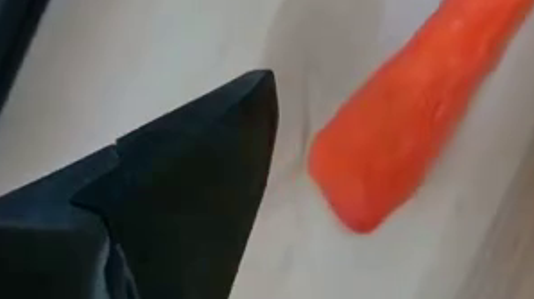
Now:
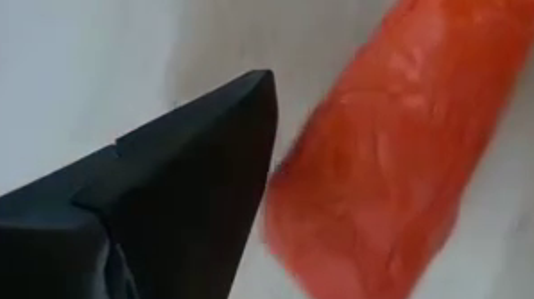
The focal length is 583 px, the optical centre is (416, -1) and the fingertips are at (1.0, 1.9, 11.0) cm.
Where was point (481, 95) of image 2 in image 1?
[447, 105]
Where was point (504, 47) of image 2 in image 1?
[462, 80]
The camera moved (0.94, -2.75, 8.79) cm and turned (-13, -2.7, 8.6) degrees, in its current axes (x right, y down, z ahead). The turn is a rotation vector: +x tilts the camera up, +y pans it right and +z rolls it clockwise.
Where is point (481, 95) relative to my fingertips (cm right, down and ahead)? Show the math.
Same point in image 1: (447, 105)
Lens distortion: small
Without the rotation = (447, 105) rotated by (13, 2.7, -8.6) degrees = (480, -36)
Disparity in y = -36 − 95 = -131 px
Pixels from centre = -36 − (-1) = -35 px
Depth = (focal length × move down − pixels from centre × move ahead) ÷ disparity = (583 × (-2.75) − (-35) × 8.79) ÷ (-131) = (-1603.25 − (-307.65)) ÷ (-131) = -1295.6 ÷ (-131) = 9.9 cm
Right of the camera = (x − centre x) × depth ÷ focal length = (481 − 416) × 9.9 ÷ 583 = 1.1 cm
Down from the camera = (y − centre y) × depth ÷ focal length = (95 − (-1)) × 9.9 ÷ 583 = 1.6 cm
From the fingertips = (right, down, depth) − fingertips = (1.1, 1.6, 9.9) − (1.0, 1.9, 11.0) = (0.1, -0.3, -1.1) cm
Is that point where the fingertips would close? yes
